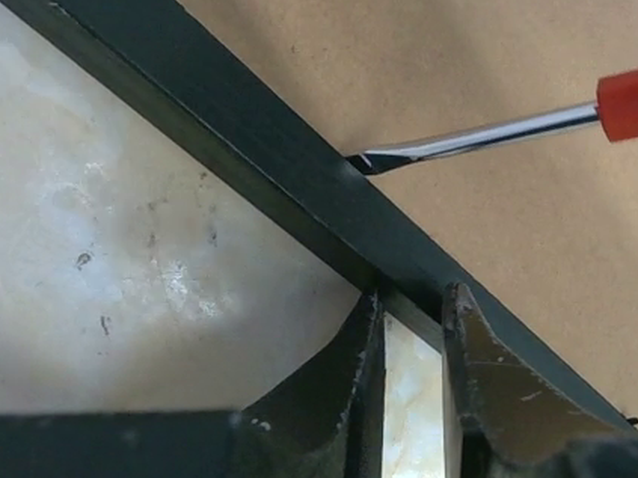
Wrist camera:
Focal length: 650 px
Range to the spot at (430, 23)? 165 mm
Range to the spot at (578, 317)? 193 mm
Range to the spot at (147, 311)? 127 mm
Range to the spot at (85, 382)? 120 mm
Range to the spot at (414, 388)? 161 mm
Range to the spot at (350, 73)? 151 mm
